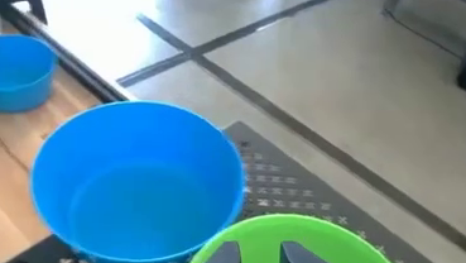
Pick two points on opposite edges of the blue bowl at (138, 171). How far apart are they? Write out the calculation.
True span ≈ 11.5 cm
Edge pixels: (68, 245), (206, 120)
Span in pixels = sqrt((206 - 68)^2 + (245 - 120)^2) = 186 px
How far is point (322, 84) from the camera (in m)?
2.149
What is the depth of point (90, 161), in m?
0.267
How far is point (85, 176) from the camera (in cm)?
26.8
